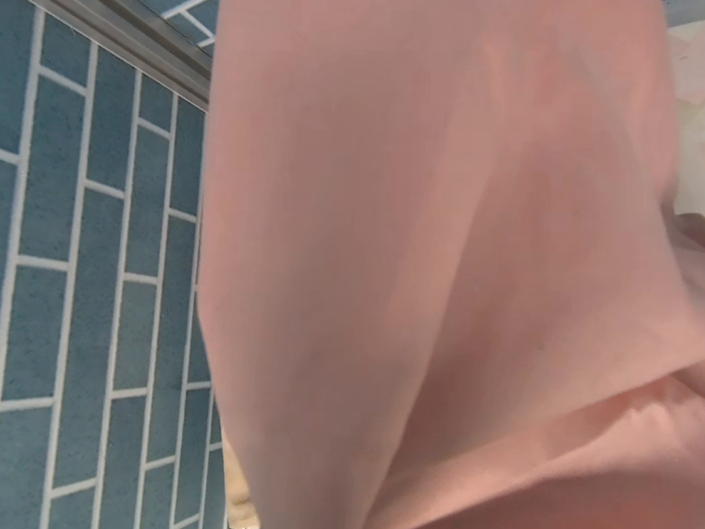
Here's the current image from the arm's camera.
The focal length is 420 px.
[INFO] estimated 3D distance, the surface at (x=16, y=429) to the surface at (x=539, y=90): 35.7 cm.
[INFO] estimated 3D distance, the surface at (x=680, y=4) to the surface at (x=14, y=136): 45.2 cm.
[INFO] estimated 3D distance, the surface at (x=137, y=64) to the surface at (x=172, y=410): 29.4 cm.
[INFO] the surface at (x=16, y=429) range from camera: 26.8 cm.
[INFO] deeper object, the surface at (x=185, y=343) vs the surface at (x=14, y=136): The surface at (x=185, y=343).
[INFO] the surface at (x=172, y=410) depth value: 38.6 cm.
